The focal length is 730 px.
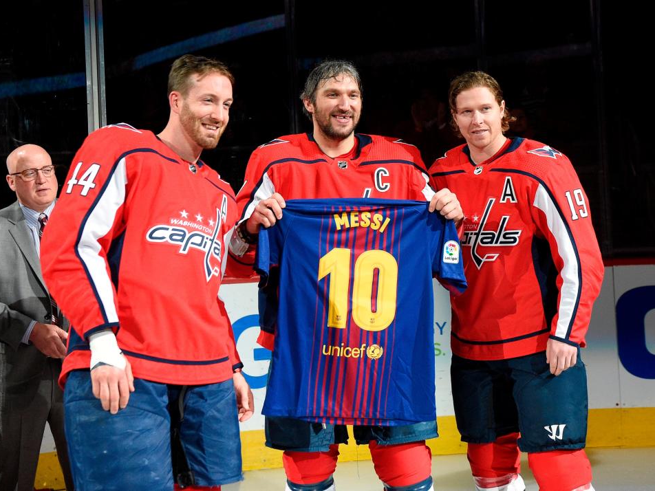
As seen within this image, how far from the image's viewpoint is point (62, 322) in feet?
9.67

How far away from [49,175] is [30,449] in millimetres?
1110

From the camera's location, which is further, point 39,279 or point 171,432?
point 39,279

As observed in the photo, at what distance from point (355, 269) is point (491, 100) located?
30.1 inches

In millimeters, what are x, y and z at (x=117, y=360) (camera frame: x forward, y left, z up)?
(1681, 484, -265)

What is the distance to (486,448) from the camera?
248 cm

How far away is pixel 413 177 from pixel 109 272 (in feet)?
3.52

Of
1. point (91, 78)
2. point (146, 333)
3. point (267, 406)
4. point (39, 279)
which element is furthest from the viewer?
point (91, 78)

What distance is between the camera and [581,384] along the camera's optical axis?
2.36m

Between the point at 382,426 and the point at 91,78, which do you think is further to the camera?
the point at 91,78

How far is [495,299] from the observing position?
7.86 feet

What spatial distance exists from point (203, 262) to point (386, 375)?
0.69 metres

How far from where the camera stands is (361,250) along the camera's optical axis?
225 centimetres

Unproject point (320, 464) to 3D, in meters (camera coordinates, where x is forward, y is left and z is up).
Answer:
(2.29, 0.02, -0.69)

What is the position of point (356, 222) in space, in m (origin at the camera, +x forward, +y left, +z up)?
(2.25, -0.09, 0.07)

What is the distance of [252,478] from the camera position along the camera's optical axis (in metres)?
3.90

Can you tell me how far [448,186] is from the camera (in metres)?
2.51

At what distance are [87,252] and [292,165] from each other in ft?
2.71

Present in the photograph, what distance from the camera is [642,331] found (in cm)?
410

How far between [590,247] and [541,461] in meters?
0.70

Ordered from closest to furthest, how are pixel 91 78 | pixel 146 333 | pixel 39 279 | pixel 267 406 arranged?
1. pixel 146 333
2. pixel 267 406
3. pixel 39 279
4. pixel 91 78

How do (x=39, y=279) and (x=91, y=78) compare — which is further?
(x=91, y=78)

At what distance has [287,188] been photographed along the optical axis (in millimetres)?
2353
